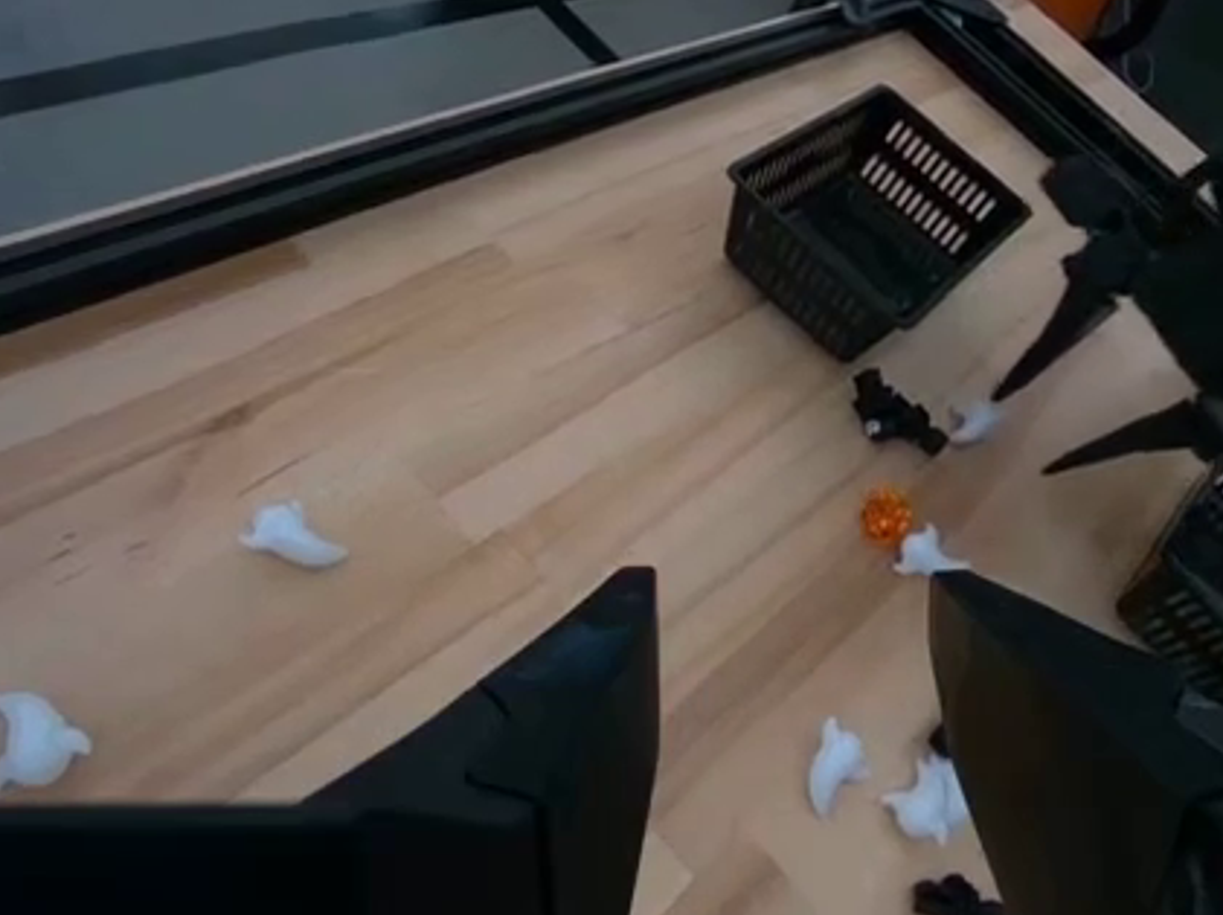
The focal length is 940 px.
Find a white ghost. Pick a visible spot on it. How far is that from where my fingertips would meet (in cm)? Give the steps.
Where the fingertips would meet: at (814, 620), depth ≈ 11.0 cm
White ghost: at (45, 742), depth ≈ 25.9 cm
Forward = object depth - fingertip depth = 25.9 - 11.0 = 14.9 cm
Right of the fingertips ≈ -20.0 cm
Down from the fingertips ≈ 6.1 cm
Distance = √(forward² + right² + down²) = √(14.9² + (-20.0)² + 6.1²) = 25.7 cm
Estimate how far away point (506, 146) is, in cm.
45.4
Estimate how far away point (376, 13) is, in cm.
178.4
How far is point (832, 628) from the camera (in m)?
0.386
